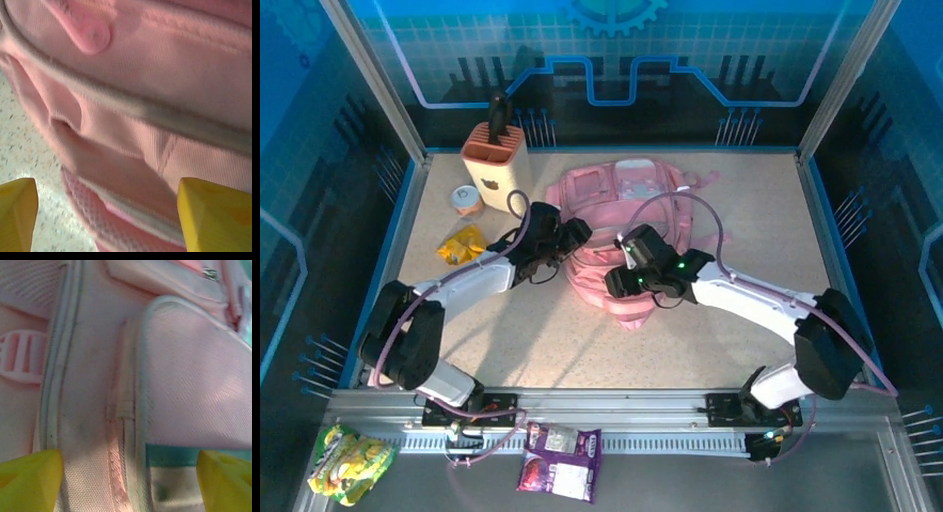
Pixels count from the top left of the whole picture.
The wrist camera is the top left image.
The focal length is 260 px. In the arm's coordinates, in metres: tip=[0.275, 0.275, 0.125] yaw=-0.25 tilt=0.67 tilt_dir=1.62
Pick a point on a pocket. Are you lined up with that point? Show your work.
Pocket: pixel (189, 66)
Spot straight below the gripper: (122, 179)
Error right in the image ≈ 0.030 m
Error up in the image ≈ 0.043 m
Image right, in the arm's axes = (cos(yaw), sin(yaw)) = (cos(-0.25), sin(-0.25)) = (0.969, -0.247)
Image up, in the arm's axes = (-sin(yaw), cos(yaw)) = (0.247, 0.969)
Move = error right × image right + error up × image up = 0.030 × (0.969, -0.247) + 0.043 × (0.247, 0.969) = (0.040, 0.034) m
New position = tip + move = (0.275, 0.275) + (0.040, 0.034) = (0.315, 0.309) m
Distance to move = √(0.040² + 0.034²) = 0.052 m
Lined up (within 0.02 m)? 0.052 ≥ 0.02, so no
